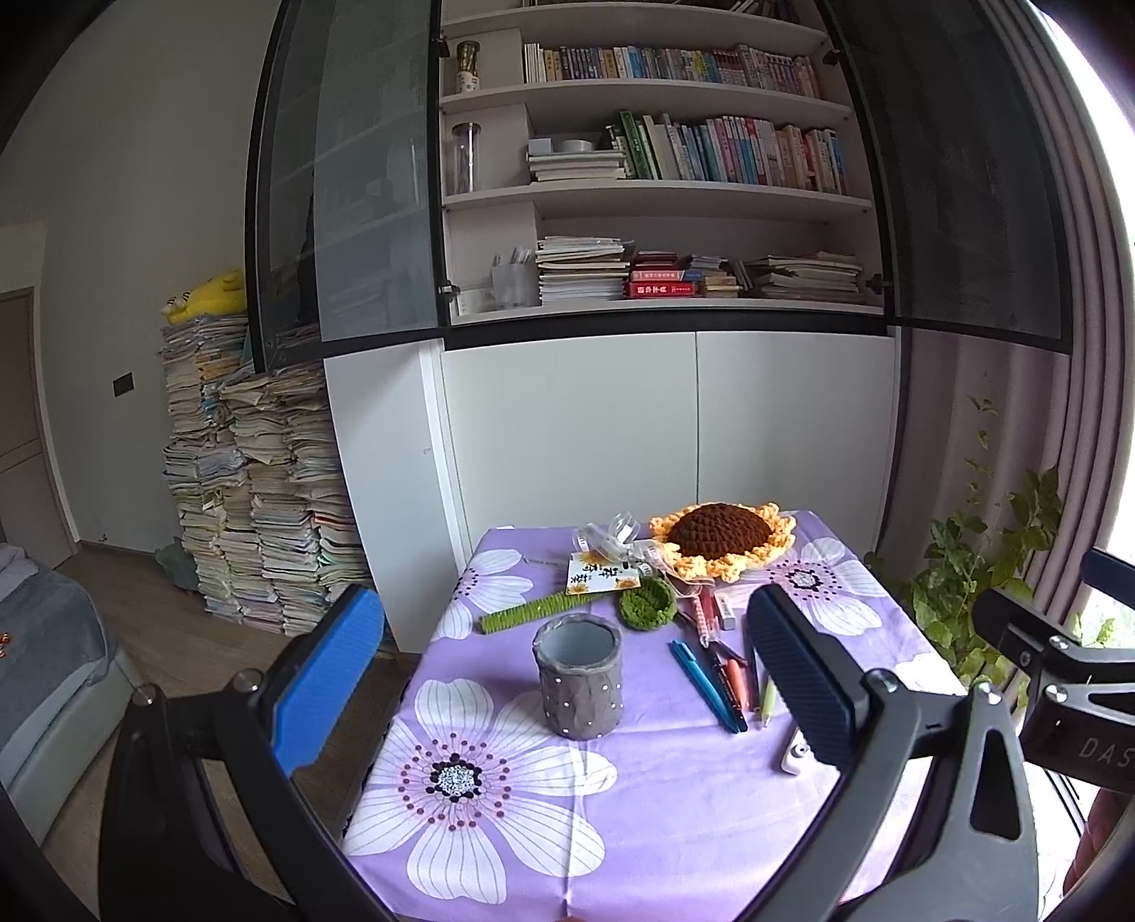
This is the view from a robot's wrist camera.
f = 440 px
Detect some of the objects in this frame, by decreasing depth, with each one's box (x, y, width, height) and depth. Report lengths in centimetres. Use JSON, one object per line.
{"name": "paper stack", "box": [744, 251, 121, 52], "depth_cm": 88.1}
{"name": "book", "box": [619, 110, 32, 69], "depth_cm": 85.2}
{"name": "paper stack", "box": [536, 236, 94, 69], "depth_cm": 84.9}
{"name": "book", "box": [643, 115, 39, 65], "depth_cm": 83.3}
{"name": "book", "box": [626, 281, 71, 18], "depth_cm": 82.2}
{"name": "paper stack", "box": [528, 150, 98, 32], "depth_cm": 76.2}
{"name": "small printed card", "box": [566, 551, 74, 43], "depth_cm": 55.2}
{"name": "crocheted sunflower", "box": [649, 503, 147, 80], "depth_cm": 52.3}
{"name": "green crocheted stem", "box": [479, 592, 127, 42], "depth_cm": 50.6}
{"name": "green crocheted stem", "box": [619, 577, 58, 54], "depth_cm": 49.4}
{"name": "blue pen", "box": [669, 640, 73, 93], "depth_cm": 42.7}
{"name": "gray cup", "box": [533, 613, 90, 127], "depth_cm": 35.3}

